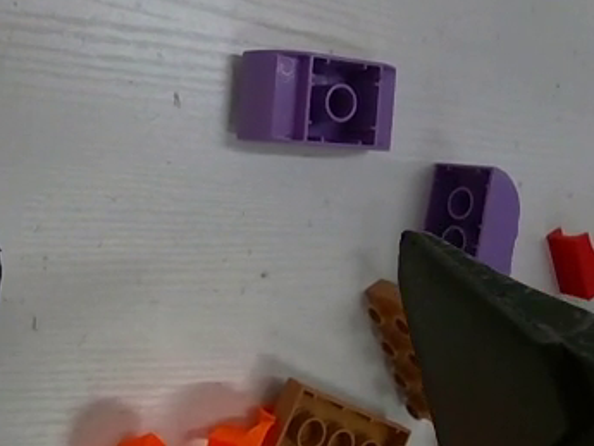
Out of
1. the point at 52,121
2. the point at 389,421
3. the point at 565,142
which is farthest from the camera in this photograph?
the point at 565,142

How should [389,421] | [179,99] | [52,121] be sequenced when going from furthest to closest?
[389,421], [179,99], [52,121]

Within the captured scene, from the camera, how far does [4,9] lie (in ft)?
0.634

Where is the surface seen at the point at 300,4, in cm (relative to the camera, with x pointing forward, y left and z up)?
(24.8, -0.1, 8.2)

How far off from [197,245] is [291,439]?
0.082 meters

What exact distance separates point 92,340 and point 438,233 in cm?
14.7

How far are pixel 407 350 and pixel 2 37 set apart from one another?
18.9cm

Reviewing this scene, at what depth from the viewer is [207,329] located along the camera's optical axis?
9.65 inches

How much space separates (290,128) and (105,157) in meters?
0.063

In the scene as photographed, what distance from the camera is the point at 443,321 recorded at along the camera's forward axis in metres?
0.127

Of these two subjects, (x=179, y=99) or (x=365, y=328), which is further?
(x=365, y=328)

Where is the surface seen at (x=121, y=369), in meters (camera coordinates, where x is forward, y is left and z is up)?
(0.229, 0.060, -0.050)

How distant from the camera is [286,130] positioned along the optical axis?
23.0 cm

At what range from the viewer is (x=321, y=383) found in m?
0.275

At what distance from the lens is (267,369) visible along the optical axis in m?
0.261

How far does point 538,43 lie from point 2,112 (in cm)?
23.8

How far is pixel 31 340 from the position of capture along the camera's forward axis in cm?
21.2

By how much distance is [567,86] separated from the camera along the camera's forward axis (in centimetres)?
33.1

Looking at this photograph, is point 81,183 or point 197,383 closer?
point 81,183

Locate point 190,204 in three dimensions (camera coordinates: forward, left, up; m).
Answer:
(0.235, 0.038, 0.007)

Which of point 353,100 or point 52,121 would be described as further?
point 353,100

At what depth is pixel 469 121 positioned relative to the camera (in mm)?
300

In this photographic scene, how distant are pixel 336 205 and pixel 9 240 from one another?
124 mm
